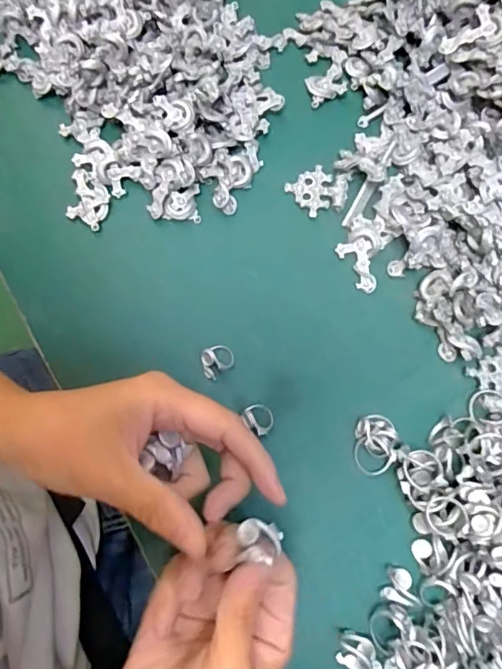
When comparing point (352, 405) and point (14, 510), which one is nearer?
point (14, 510)

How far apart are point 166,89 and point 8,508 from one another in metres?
0.300

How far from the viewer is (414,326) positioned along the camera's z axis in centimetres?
37.3

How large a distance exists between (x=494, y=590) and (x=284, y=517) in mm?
121

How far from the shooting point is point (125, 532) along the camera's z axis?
42.3cm

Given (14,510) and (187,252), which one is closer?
(14,510)

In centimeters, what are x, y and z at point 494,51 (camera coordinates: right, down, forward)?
(17.3, -20.4, 36.9)

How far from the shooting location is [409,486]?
33.7 cm

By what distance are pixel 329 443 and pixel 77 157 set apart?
27.3 cm

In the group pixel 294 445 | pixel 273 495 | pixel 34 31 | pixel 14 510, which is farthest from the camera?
pixel 34 31

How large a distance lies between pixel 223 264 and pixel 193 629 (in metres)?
0.224

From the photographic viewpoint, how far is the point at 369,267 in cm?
37.4

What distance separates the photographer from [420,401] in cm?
36.1

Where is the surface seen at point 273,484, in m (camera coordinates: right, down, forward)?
(0.009, 0.065, 0.241)

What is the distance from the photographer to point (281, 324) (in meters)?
0.374

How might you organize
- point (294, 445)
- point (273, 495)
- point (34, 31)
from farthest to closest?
point (34, 31) → point (294, 445) → point (273, 495)

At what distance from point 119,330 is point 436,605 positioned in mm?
262

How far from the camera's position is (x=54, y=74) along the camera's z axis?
1.217ft

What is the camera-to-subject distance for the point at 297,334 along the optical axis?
1.223 feet

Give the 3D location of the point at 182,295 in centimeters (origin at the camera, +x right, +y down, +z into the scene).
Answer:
(-5.1, -3.0, 37.7)

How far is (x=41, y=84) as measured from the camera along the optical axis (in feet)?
1.263

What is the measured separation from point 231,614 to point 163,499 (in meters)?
0.058

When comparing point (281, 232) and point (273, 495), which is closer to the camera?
point (273, 495)
